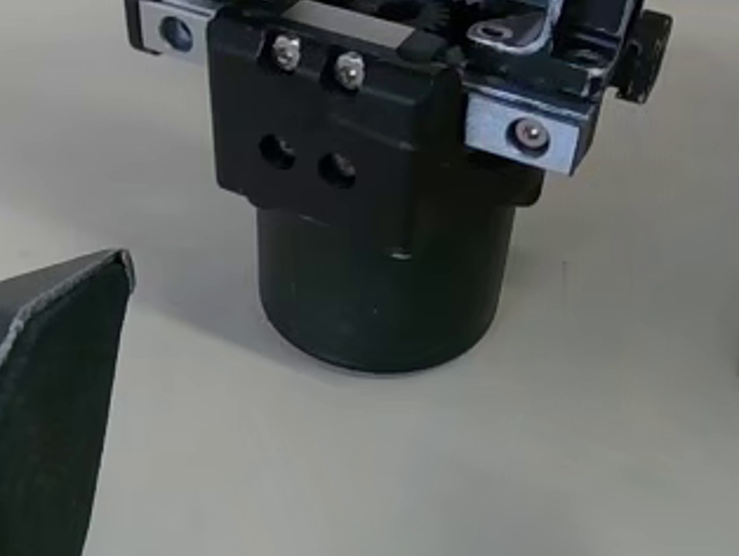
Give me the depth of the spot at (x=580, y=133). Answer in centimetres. ~12.2 cm
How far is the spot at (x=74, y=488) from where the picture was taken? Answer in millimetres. ~85 mm
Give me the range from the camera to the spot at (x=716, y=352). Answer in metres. ~0.174 m
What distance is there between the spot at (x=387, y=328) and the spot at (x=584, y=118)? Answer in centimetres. ~5.6 cm
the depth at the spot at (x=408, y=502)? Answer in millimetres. ~149 mm
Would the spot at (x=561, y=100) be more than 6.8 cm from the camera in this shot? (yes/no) Yes
